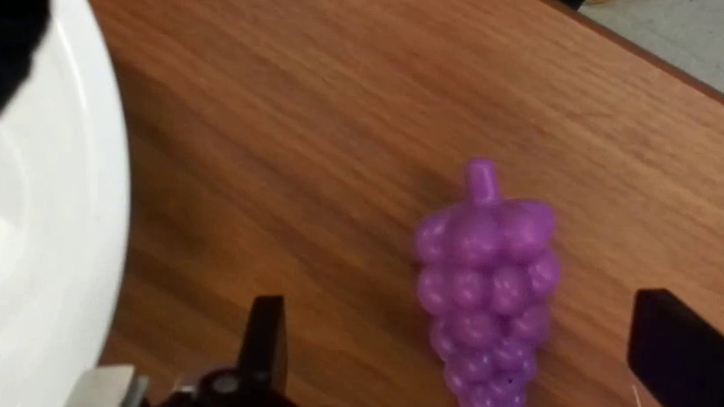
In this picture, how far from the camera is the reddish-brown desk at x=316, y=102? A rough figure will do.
224mm

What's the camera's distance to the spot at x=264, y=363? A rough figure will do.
122mm

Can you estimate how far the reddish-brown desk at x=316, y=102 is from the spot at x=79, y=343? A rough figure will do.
112mm

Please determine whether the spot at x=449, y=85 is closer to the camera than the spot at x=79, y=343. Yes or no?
no

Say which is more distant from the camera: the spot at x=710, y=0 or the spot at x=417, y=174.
the spot at x=710, y=0

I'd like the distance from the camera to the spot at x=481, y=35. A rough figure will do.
219mm

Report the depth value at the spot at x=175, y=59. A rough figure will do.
229mm

